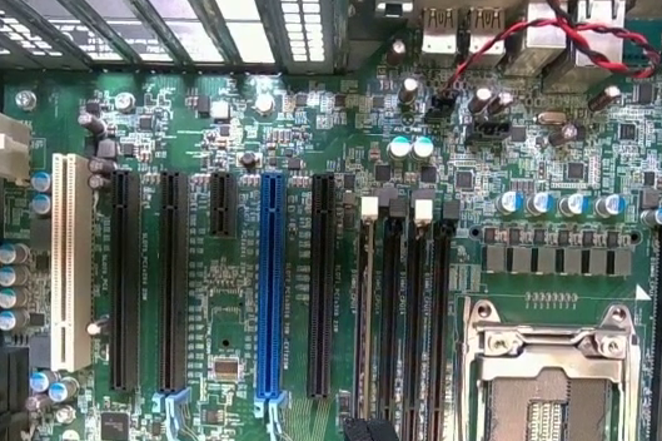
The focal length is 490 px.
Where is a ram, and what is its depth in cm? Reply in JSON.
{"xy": [364, 316], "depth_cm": 20.6}
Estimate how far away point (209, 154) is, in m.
0.206
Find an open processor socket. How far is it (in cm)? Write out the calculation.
Location: (549, 410)
Edges: (477, 407), (637, 412)
Apparent size = √((637 − 477)² + (412 − 407)²) = 160 px
True size ≈ 6.8 cm
Depth = focal length × true size / apparent size = 490 × 6.8 / 160 = 20.8 cm
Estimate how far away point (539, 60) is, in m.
0.186
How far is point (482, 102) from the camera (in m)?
0.194
